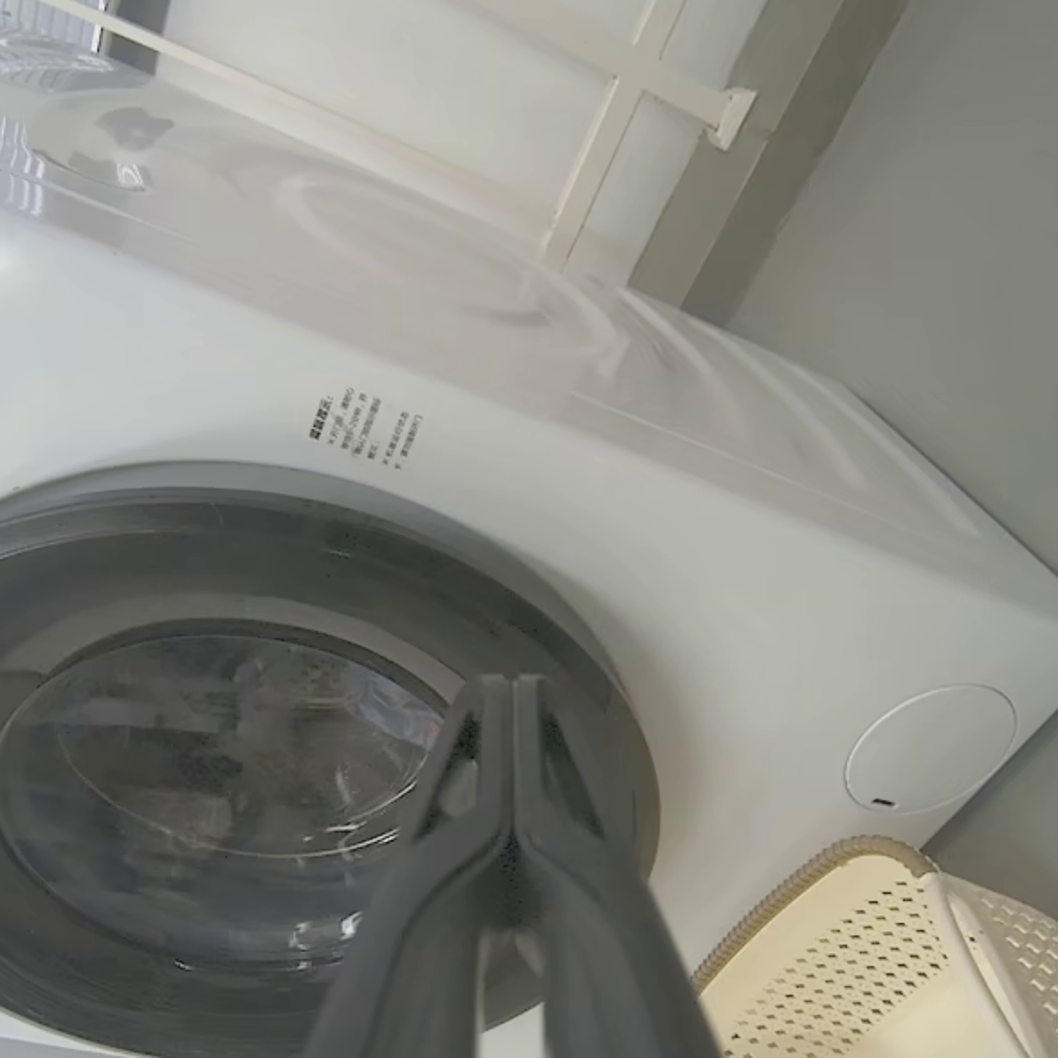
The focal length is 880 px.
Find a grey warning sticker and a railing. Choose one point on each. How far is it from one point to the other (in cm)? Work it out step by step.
Grey warning sticker: pixel (364, 422), depth ~ 38.7 cm
Railing: pixel (628, 58), depth ~ 99.7 cm
Gap in the image plane ~ 55.5 cm
Depth gap = 99.7 - 38.7 = 61.0 cm
Distance = sqrt(gap in the image plane**2 + depth gap**2) = sqrt(55.5**2 + 61.0**2) = 82.5 cm
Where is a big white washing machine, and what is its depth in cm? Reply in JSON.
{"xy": [116, 449], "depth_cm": 38.9}
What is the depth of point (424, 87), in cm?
104.8
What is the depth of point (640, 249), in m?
1.146
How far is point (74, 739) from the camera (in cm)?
50.7
